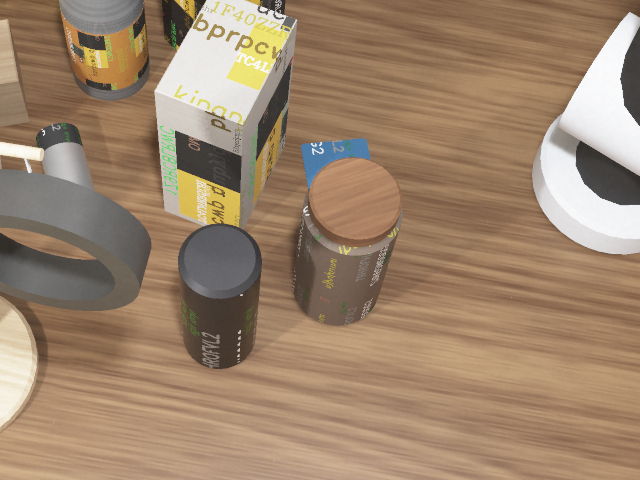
- Give the 3D distance separating the box at (224, 111) and the battery at (64, 154). Answer in centimeters.
- about 18.4 cm
- How far from the camera would you say the jar at (346, 240) is? Answer in centimeters.
- about 72.5 cm
- For the log: distance between the jar at (346, 240) and the can at (219, 294)? Answer in centimeters.
- about 8.8 cm
- How much further from the camera does the battery at (64, 154) appear to be than the box at (224, 111)? Answer in centimeters.
- about 12.8 cm
- Range to the can at (219, 294)? Answer in centimeters.
- about 70.9 cm
- How far away from the viewer does the surface at (409, 190) sit? Answer in centimeters.
- about 90.7 cm
- How far off is the surface at (223, 134) from whoever took this picture? Answer in centimeters.
- about 74.7 cm
